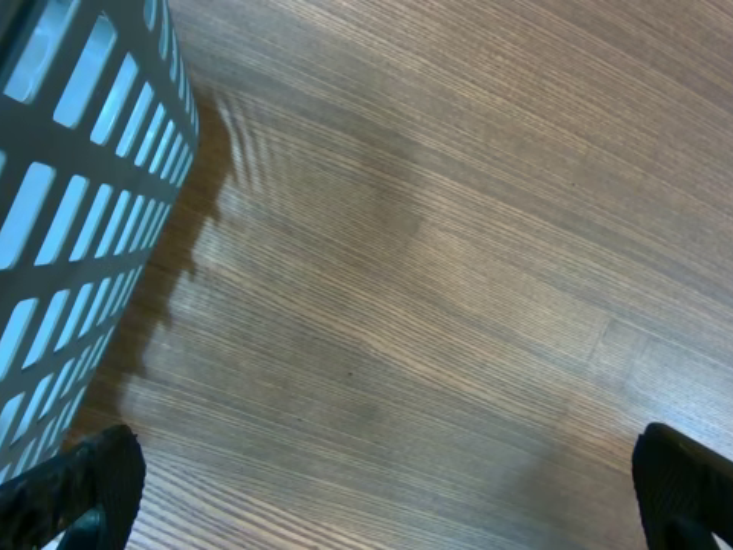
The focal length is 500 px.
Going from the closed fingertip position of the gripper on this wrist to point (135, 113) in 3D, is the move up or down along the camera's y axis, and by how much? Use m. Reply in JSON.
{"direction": "up", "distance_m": 0.086}

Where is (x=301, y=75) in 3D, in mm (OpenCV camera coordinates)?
(-43, -132, 331)

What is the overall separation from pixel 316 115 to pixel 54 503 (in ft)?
0.963

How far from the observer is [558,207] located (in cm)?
35.3

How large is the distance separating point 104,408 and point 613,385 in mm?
356

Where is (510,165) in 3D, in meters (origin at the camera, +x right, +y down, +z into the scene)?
(0.103, -0.078, 0.348)

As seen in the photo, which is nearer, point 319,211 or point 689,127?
point 319,211

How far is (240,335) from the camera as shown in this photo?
33.2cm

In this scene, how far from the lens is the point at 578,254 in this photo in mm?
356

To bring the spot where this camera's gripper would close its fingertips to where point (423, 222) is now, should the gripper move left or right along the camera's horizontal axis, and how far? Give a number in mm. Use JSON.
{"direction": "right", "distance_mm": 36}

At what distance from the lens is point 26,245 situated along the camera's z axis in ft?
0.400

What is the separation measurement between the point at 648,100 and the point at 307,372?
0.318 metres

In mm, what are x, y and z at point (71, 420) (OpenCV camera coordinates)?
(-184, 91, 316)

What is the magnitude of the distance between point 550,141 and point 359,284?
17.2cm

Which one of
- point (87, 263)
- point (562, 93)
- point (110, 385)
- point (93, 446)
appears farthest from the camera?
point (562, 93)

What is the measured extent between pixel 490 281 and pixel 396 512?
0.579 feet

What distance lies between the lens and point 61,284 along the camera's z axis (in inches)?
6.31

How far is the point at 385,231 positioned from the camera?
1.116ft

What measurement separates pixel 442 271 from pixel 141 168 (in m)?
0.210

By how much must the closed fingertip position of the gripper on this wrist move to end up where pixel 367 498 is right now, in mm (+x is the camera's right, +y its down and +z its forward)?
(-3, 123, 251)

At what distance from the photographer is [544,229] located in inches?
13.89

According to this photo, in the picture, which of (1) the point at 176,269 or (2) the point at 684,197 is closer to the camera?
(1) the point at 176,269

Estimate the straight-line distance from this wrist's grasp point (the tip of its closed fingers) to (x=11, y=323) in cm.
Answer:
10.6

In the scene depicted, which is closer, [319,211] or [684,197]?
[319,211]

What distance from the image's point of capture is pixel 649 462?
8.6 centimetres

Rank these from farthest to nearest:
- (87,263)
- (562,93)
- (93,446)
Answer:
(562,93) > (87,263) > (93,446)

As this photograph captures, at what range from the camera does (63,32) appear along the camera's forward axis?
0.321 feet
